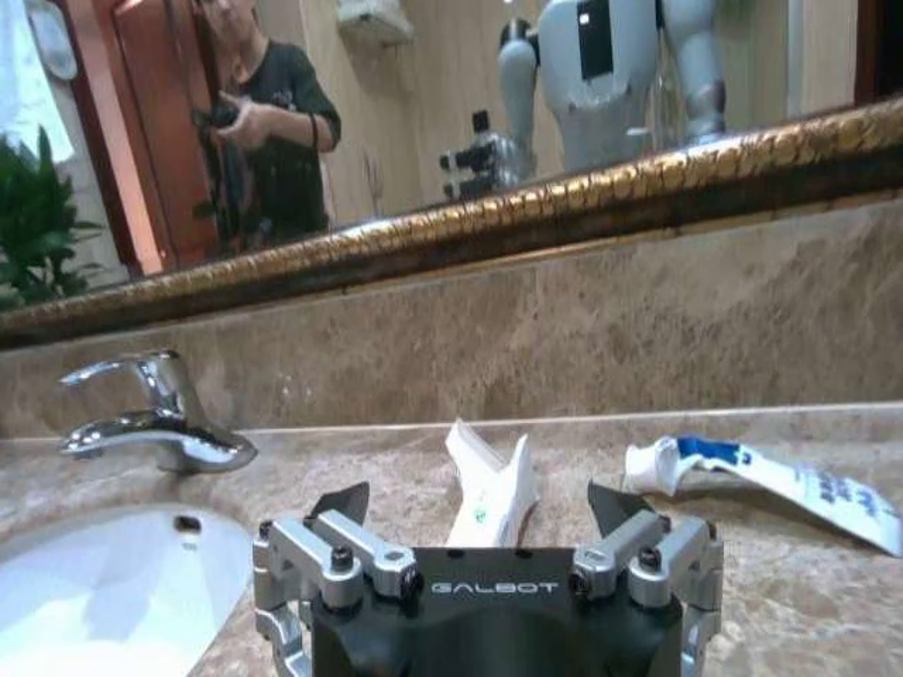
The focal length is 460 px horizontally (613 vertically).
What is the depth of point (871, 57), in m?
1.110
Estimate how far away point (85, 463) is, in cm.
66.0
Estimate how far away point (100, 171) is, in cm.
152.0
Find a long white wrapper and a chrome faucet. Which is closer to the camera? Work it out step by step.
Long white wrapper: pixel (490, 488), depth ≈ 33.9 cm
Chrome faucet: pixel (154, 425), depth ≈ 50.9 cm
Depths: 33.9 < 50.9
Closer to the camera: long white wrapper
